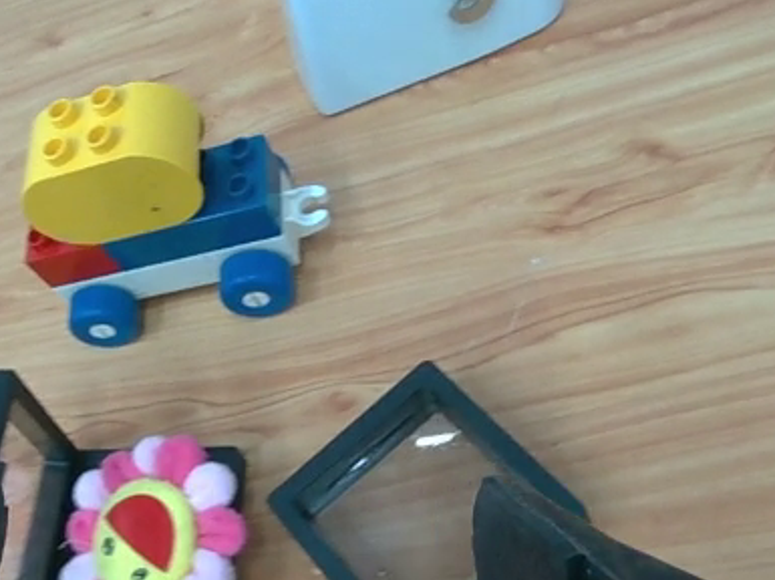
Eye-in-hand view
Question: If a divider is placed between the yellow block located at column 115, row 139 and the blue block located at column 238, row 216, on which side of it in the image does the blue block located at column 238, row 216 end up, right or left?
Answer: Right

Question: Turn this picture upside down. Is the yellow block located at column 115, row 139 then on the left or right of the blue block located at column 238, row 216?
Answer: Right

